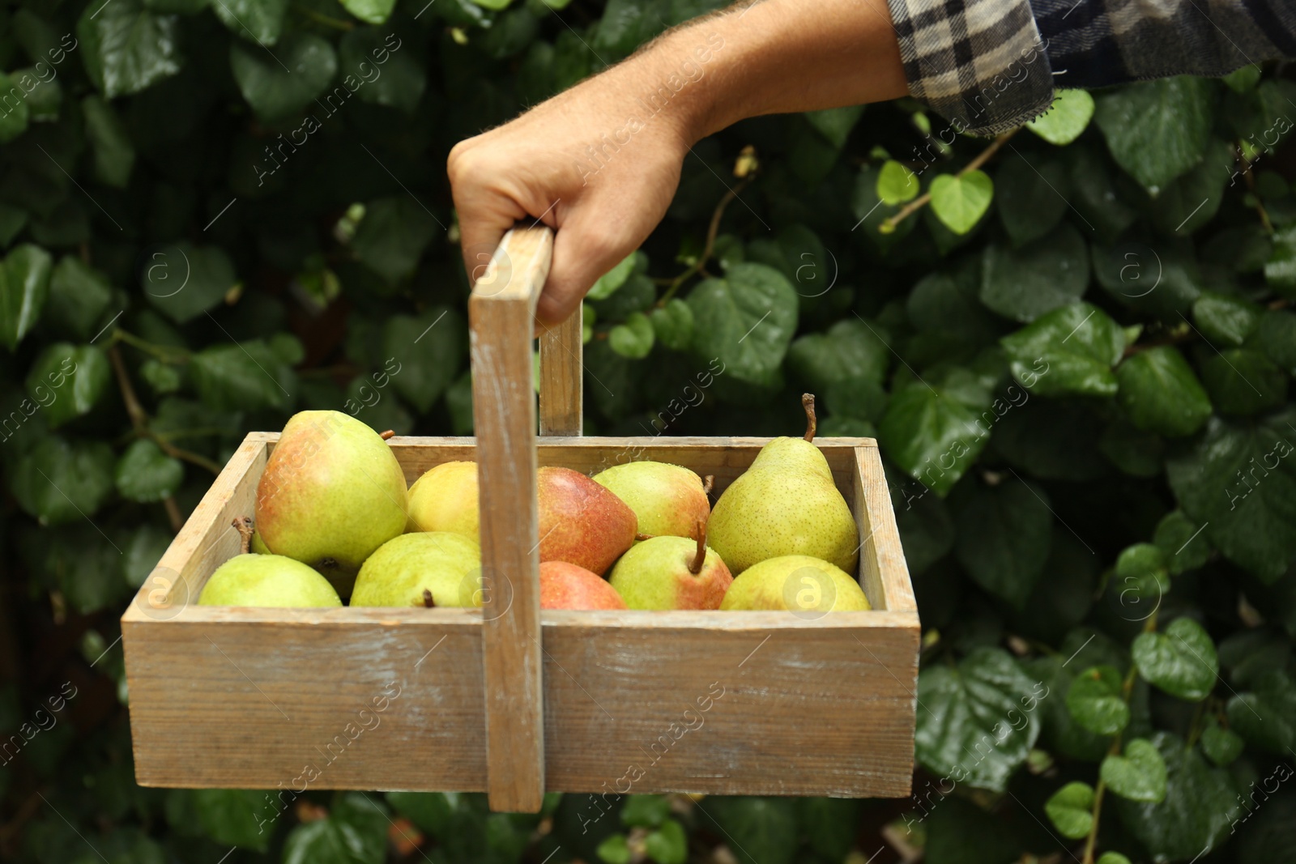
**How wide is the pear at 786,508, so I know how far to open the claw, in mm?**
Approximately 67 mm

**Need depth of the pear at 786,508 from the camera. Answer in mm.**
Approximately 740 mm

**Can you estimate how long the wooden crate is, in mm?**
Approximately 313 mm

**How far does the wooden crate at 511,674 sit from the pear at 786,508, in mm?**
Approximately 173 mm

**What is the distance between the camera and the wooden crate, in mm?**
Approximately 624 mm

